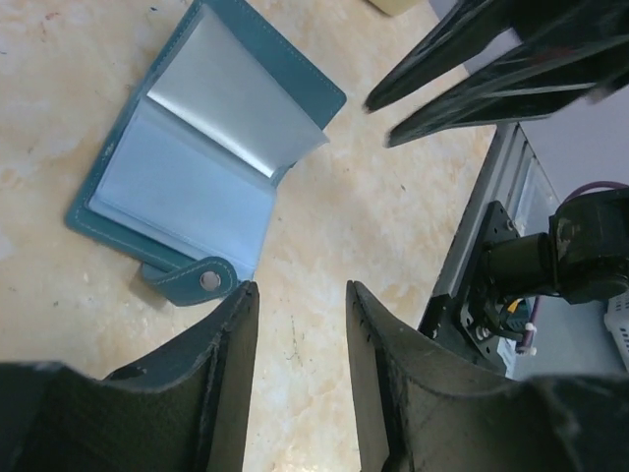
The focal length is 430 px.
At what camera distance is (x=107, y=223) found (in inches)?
7.90

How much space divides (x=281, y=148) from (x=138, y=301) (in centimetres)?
13.2

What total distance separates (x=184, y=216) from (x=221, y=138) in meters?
0.059

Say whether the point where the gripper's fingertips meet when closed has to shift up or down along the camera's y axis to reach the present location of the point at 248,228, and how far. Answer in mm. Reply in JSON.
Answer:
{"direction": "up", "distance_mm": 24}

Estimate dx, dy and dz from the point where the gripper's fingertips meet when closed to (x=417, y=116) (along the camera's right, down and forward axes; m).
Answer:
(0.043, -0.064, 0.009)

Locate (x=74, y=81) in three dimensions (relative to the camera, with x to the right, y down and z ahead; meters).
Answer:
(-0.122, -0.079, 0.210)

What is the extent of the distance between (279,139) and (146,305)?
132 mm

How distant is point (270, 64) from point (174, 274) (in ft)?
0.460

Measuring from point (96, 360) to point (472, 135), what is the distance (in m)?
0.498

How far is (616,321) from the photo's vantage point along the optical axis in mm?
694

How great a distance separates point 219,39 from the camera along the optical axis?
0.228 metres

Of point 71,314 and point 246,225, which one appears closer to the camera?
point 71,314

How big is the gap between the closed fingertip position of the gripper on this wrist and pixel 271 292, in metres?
0.120

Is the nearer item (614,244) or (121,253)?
(121,253)

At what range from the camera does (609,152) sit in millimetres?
639

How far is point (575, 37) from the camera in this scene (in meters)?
0.137

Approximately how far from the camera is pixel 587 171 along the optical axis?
670 mm

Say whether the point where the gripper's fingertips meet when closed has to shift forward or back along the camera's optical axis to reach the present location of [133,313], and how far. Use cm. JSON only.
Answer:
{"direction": "forward", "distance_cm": 5.4}

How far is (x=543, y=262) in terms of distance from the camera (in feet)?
1.342

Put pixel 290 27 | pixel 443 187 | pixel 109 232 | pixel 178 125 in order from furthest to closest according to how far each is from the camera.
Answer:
pixel 443 187 → pixel 290 27 → pixel 178 125 → pixel 109 232

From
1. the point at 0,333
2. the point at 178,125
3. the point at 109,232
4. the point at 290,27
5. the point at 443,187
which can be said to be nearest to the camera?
the point at 0,333

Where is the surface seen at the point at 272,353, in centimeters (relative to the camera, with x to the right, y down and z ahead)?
(-2.6, 7.1, 25.5)

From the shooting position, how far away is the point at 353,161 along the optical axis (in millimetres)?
356

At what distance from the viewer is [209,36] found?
0.739ft

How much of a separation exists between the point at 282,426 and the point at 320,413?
0.104ft

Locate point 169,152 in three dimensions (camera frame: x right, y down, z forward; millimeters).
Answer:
(-79, -45, 229)
